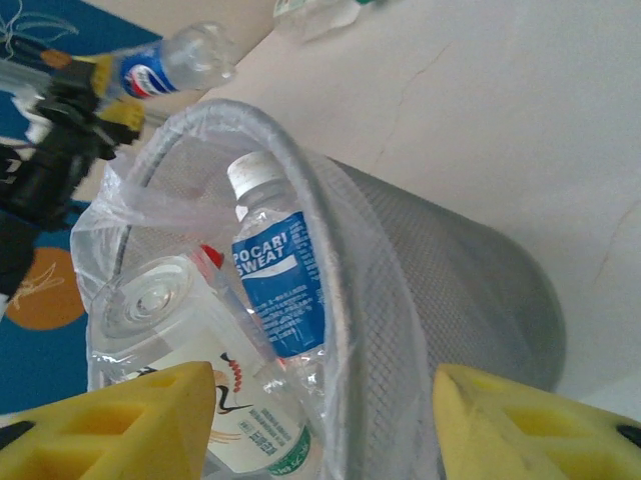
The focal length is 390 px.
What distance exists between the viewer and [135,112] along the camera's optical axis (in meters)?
0.496

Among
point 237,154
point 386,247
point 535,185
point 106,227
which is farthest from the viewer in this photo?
point 535,185

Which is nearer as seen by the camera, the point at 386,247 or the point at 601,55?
the point at 386,247

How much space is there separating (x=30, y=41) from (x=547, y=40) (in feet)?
2.784

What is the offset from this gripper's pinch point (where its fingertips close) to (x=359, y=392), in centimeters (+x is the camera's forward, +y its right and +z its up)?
(2.0, 1.0, -1.1)

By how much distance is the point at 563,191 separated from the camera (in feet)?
1.066

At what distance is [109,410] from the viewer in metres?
0.072

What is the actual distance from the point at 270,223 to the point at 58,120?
355mm

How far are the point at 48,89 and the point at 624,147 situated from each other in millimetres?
550

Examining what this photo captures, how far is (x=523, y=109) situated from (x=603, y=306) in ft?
0.599

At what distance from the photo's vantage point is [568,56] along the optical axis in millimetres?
332

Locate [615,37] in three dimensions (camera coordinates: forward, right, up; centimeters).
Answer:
(30.9, 23.5, 16.0)

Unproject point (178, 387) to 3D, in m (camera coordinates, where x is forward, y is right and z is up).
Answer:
(0.076, -0.027, -0.029)

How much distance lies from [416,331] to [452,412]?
0.064 metres

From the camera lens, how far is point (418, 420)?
0.135 meters

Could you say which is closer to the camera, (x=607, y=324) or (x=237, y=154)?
(x=237, y=154)

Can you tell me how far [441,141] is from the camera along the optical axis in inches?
16.40

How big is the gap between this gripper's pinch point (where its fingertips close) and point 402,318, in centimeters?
5.5

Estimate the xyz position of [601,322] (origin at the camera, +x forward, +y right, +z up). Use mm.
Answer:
(296, 215, -63)

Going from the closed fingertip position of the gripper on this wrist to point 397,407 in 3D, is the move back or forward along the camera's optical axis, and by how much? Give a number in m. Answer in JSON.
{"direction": "forward", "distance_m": 0.031}

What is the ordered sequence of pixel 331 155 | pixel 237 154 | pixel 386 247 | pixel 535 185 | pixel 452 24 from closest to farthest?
pixel 386 247
pixel 237 154
pixel 535 185
pixel 452 24
pixel 331 155

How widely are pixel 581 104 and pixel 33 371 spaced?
92.0 centimetres

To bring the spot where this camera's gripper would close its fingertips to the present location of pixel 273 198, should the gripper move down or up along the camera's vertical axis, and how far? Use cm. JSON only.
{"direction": "up", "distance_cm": 5.7}

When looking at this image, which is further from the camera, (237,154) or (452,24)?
(452,24)

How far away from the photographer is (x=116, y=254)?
30.0 cm

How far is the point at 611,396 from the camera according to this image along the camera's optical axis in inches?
11.31

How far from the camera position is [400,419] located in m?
0.126
